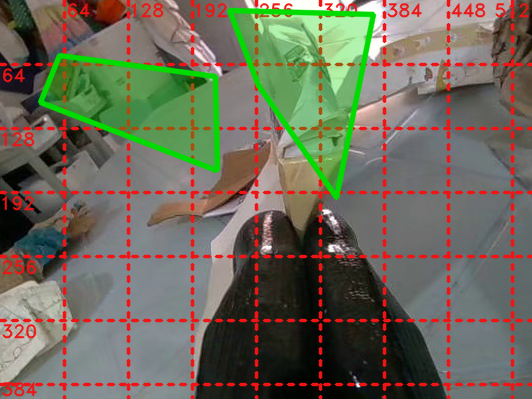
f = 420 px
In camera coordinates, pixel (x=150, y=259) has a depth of 31 cm.
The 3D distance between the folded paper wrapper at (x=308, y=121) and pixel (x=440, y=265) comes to 13 cm.
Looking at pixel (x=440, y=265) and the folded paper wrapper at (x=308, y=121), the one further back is pixel (x=440, y=265).
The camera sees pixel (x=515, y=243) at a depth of 17 cm.
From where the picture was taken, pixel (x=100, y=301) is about 30 cm away.
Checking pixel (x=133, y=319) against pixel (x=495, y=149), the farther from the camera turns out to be pixel (x=133, y=319).
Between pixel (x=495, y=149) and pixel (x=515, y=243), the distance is 7 cm.
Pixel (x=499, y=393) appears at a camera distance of 13 cm.
